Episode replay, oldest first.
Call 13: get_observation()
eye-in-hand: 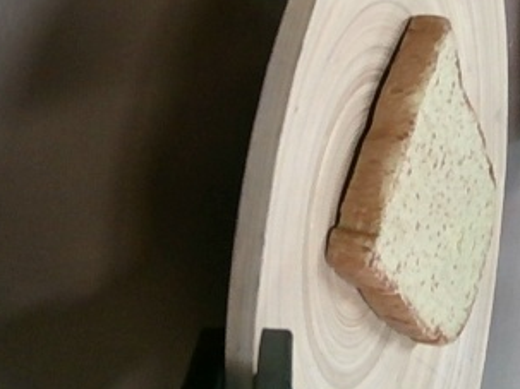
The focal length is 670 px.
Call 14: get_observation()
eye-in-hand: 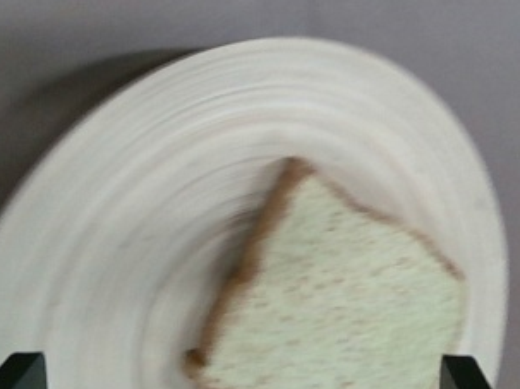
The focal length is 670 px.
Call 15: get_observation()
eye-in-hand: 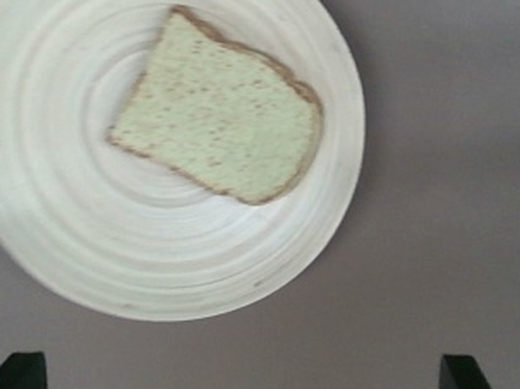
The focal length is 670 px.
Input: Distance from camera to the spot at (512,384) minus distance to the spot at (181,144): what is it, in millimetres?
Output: ~83 millimeters.
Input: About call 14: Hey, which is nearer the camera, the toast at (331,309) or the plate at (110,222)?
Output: The plate.
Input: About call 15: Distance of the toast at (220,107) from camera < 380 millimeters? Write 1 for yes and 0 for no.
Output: 0
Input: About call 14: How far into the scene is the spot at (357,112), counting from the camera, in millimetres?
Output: ~332 millimeters.
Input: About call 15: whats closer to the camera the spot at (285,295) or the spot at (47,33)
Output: The spot at (47,33).
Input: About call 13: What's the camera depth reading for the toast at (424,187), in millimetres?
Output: ~271 millimeters.
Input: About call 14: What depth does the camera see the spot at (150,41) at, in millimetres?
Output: ~304 millimeters.
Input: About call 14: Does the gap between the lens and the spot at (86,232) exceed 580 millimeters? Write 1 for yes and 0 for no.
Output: 0
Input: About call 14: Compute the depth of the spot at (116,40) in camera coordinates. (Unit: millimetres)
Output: ~296 millimeters.
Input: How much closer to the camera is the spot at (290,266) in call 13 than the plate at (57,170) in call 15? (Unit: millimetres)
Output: 321 millimeters.
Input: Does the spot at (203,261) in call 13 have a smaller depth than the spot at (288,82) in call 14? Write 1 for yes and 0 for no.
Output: 1
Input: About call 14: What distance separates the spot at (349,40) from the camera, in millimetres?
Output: ~366 millimeters.
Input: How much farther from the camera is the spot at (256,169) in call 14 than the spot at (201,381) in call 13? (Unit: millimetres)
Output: 181 millimeters.
